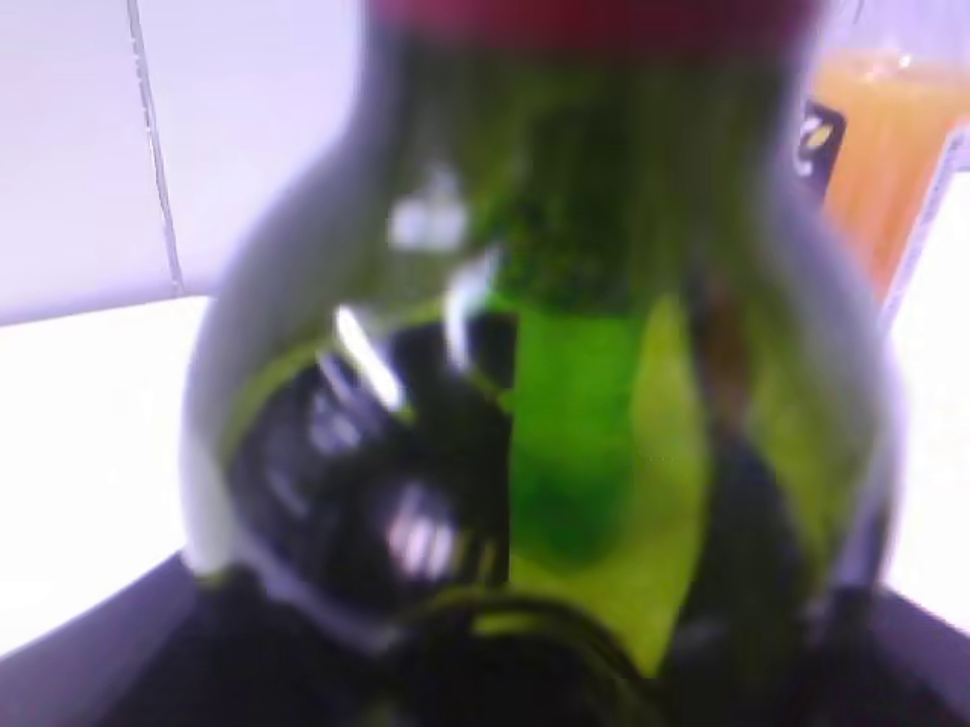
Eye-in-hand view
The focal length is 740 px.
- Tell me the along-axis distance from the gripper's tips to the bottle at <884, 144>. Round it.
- Approximately 14 centimetres.
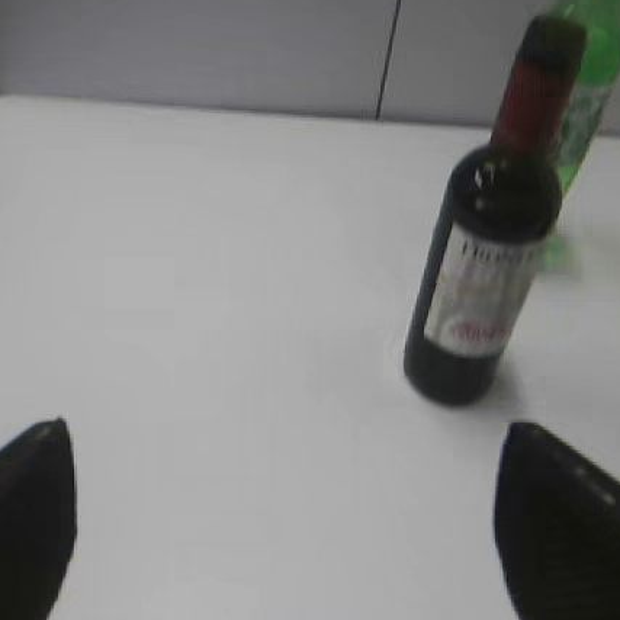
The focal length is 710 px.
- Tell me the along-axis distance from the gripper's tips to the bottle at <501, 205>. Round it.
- Approximately 25 centimetres.
